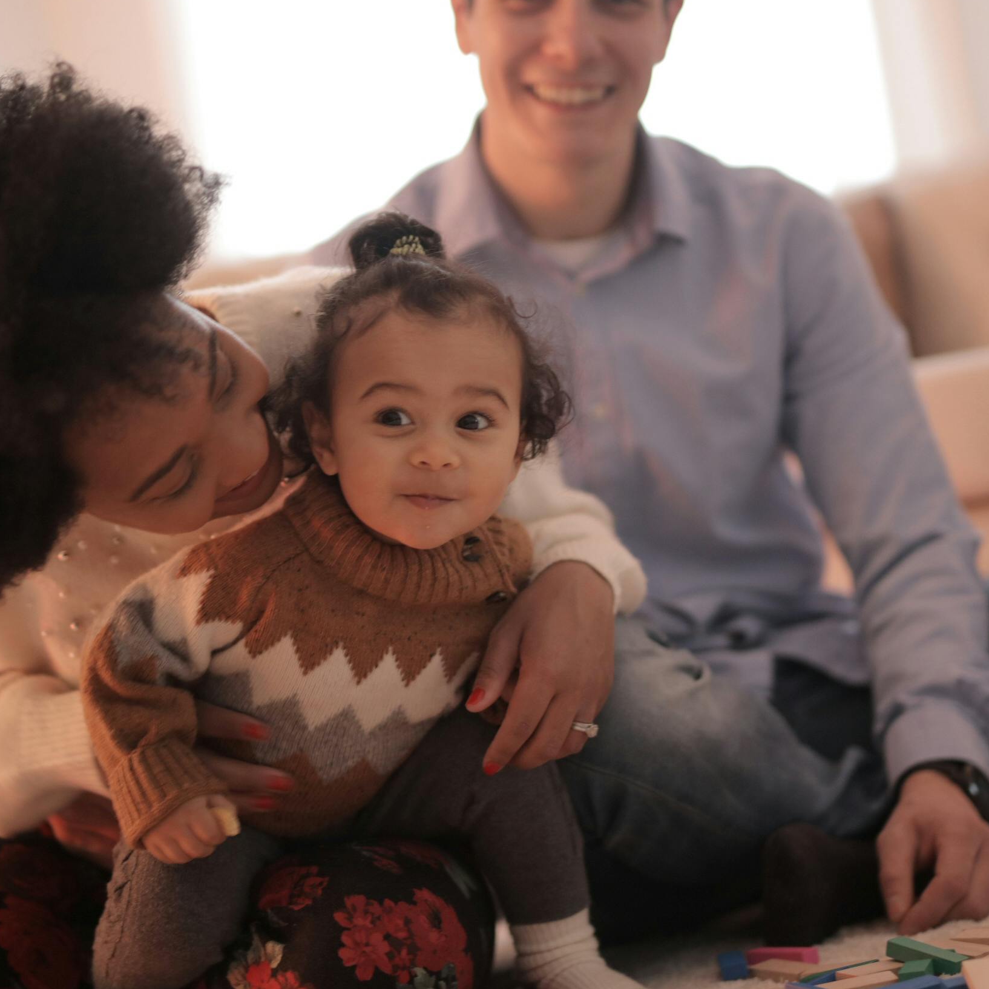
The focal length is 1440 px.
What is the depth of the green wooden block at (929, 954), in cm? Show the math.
Edges: (886, 947), (967, 957)
True size ≈ 5.1 cm
Size in pixels = √((967 - 886)² + (957 - 947)²) = 82 px
Distance = focal length × true size / size in pixels = 1440 × 5.1 / 82 = 89.6 cm
